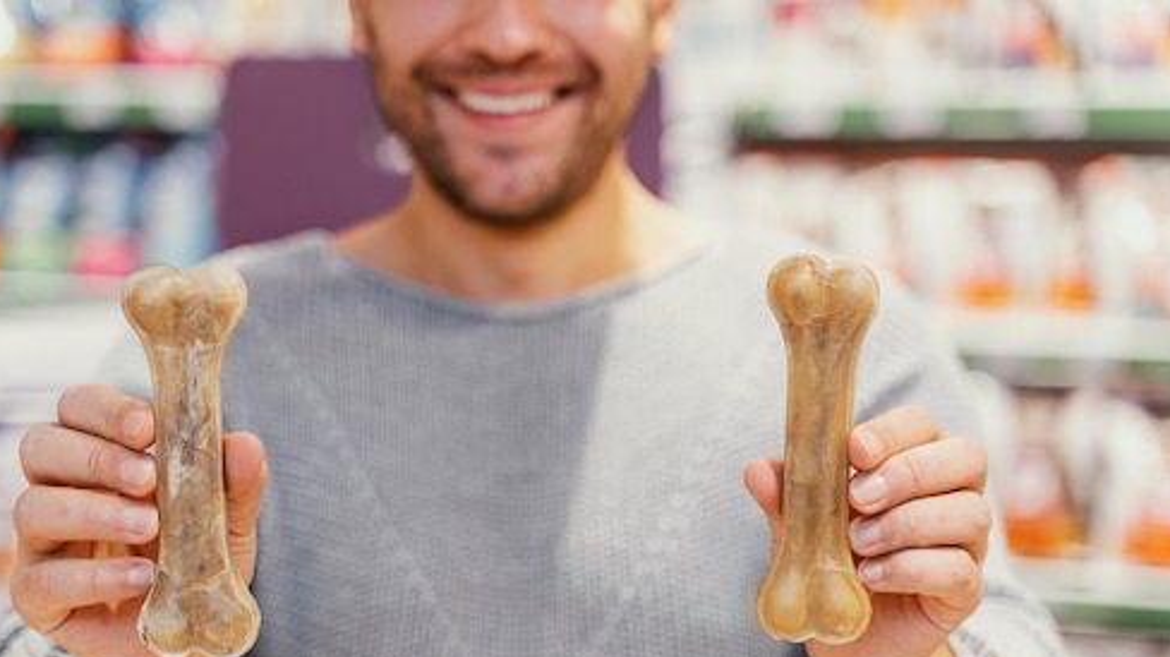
Tell me the distance from the viewpoint to the knotted rawhide bone at (193, 459).
About 1025 mm.
What is the length of the knotted rawhide bone at (193, 459) at its widest or tallest, whichever is longer?
About 145 mm.
